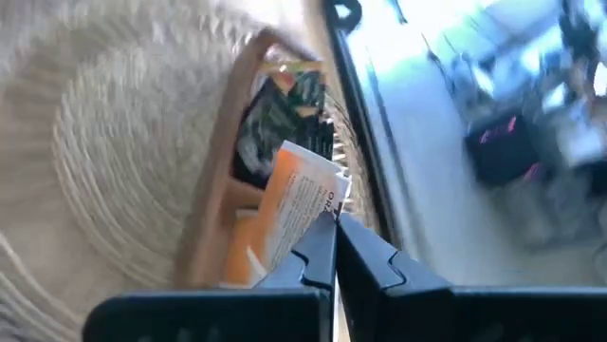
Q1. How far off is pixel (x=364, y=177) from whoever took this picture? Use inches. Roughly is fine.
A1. It's roughly 15 in from the lens.

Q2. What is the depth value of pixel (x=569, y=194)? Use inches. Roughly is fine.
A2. It's roughly 96 in from the lens.

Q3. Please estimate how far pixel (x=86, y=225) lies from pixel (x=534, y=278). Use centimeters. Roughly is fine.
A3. They're about 313 cm apart.

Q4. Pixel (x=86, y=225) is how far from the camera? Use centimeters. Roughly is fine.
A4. It's roughly 21 cm from the lens.

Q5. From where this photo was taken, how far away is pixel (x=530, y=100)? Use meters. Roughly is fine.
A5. That's 2.62 m.

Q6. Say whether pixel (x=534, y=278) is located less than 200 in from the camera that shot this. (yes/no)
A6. yes

